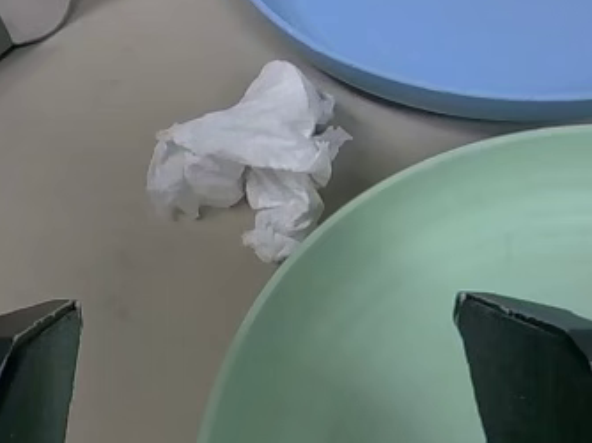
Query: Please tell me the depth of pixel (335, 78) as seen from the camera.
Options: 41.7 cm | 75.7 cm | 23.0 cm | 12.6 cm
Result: 23.0 cm
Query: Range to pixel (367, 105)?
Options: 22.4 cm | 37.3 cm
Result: 22.4 cm
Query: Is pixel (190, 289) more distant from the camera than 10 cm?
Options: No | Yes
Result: Yes
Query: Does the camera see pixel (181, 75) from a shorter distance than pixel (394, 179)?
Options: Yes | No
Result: No
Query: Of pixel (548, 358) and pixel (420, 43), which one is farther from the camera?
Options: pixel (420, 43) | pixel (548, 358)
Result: pixel (420, 43)
